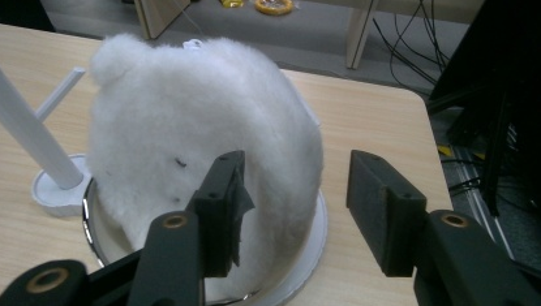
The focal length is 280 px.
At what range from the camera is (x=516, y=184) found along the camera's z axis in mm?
1095

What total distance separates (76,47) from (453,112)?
4.810 ft

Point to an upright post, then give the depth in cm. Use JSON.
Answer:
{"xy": [26, 134], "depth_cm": 19.7}

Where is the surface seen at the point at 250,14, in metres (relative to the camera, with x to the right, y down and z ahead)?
(-0.136, -0.963, 1.969)

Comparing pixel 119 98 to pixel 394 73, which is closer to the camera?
pixel 119 98

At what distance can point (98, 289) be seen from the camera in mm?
57

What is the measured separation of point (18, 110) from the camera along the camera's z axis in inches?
7.29

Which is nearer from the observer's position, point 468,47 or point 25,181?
point 25,181

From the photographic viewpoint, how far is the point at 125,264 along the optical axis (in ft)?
0.20

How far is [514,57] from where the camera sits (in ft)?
3.06

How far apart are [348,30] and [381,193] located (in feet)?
6.25

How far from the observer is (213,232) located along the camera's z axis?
0.227ft

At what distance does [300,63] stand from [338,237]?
1.48 metres

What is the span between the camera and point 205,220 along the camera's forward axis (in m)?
0.07

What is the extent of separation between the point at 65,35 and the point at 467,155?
1358 millimetres

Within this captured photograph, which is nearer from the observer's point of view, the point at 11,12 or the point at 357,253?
the point at 357,253

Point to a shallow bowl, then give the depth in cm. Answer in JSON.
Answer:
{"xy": [317, 235], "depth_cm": 22.7}

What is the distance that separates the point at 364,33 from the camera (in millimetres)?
1432

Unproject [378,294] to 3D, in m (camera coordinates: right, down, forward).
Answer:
(0.080, 0.106, 0.209)
